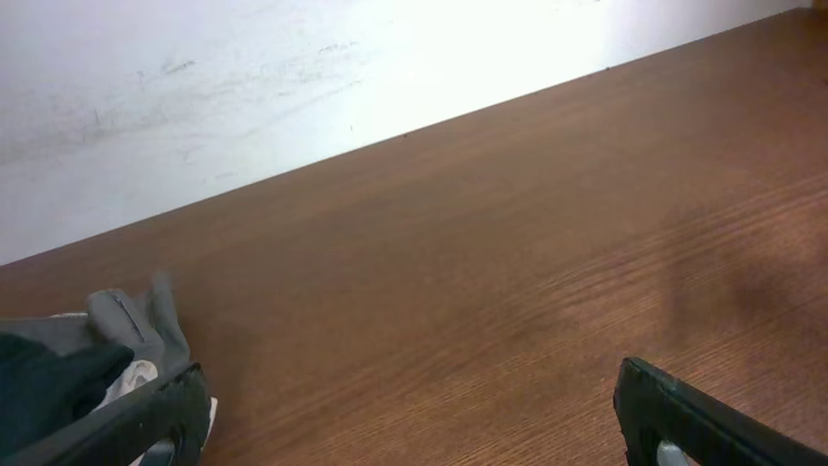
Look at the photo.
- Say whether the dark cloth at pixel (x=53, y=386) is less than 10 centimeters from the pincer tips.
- no
